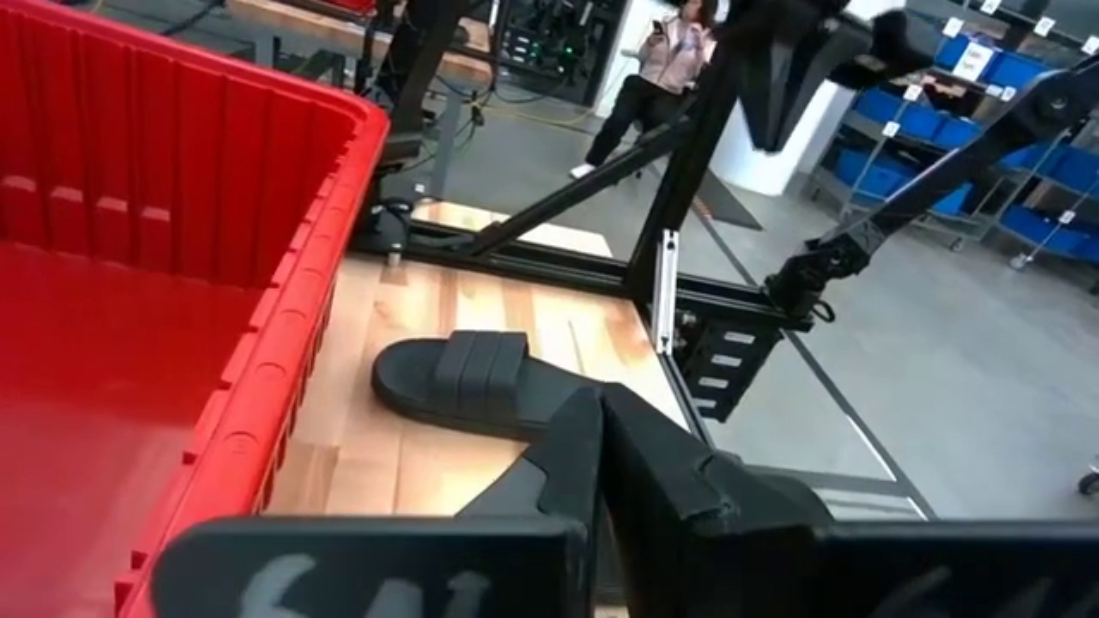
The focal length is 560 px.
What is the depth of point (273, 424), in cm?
17.4
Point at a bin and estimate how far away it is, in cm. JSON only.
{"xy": [189, 160], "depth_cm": 45.9}
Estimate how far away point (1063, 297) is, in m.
5.040
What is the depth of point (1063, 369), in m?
3.536
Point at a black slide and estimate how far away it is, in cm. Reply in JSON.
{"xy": [464, 383], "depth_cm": 44.8}
